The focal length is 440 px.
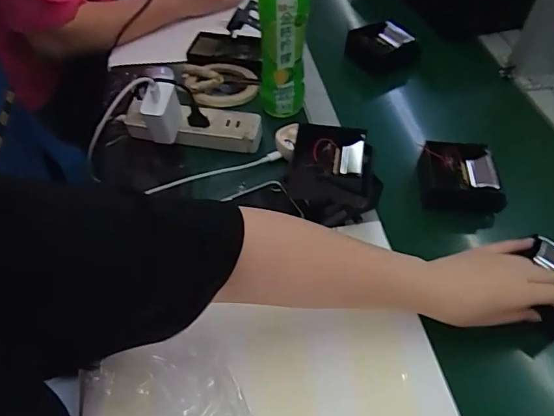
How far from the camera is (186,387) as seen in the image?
0.39 metres

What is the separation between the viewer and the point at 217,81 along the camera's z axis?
0.68 metres

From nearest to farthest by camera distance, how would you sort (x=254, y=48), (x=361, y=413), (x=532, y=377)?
(x=361, y=413), (x=532, y=377), (x=254, y=48)

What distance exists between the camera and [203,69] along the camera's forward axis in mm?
683

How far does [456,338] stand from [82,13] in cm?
68.7

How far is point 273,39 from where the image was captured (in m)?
0.56

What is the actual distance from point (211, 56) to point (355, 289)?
0.48 meters

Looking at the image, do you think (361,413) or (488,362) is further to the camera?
(488,362)

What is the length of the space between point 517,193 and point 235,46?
60.0cm

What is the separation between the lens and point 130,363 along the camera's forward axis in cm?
38.2

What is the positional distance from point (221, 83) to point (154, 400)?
18.31 inches

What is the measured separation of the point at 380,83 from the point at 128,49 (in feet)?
1.37

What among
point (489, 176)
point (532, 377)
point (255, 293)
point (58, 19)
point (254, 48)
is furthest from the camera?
point (254, 48)

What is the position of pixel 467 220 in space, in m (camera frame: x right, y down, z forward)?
(0.240, 0.019, 0.573)

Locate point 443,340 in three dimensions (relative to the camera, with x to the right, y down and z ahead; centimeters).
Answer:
(18.7, 15.1, 49.3)

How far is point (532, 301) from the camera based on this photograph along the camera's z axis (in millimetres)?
407

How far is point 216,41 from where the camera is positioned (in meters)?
0.75

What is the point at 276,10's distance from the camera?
1.758ft

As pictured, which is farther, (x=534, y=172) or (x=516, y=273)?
(x=534, y=172)

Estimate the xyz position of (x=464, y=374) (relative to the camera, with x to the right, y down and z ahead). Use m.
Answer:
(0.214, 0.192, 0.497)

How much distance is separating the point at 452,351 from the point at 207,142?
0.40m

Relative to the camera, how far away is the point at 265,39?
1.884ft
